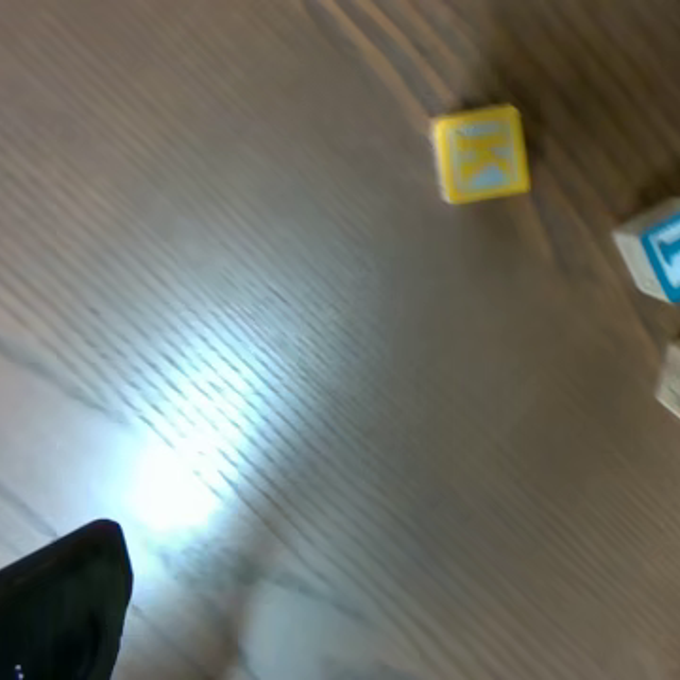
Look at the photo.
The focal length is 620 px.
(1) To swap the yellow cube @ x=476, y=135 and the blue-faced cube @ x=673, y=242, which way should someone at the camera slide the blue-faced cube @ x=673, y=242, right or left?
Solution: Left.
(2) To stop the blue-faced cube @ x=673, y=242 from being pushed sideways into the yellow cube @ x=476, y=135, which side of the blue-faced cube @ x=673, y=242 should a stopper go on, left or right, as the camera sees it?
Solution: Left.
